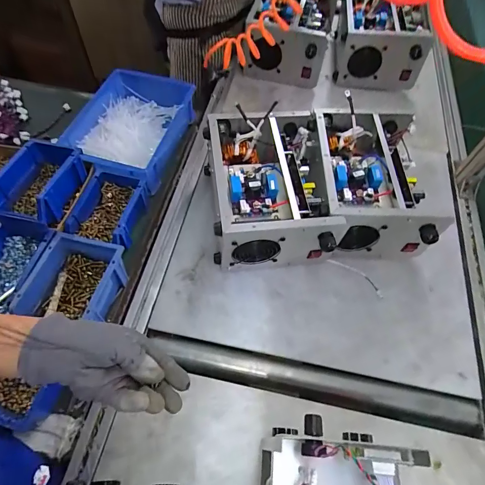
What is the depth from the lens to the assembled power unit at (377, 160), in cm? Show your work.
Edges: (348, 90), (348, 252)
Actual size parallel to the image plane ≈ 32.9 cm
Size in the image = 252 − 90 = 162 px
Focal length ≈ 340 px
Depth = focal length × actual size ÷ size in the image = 340 × 32.9 ÷ 162 = 69.0 cm
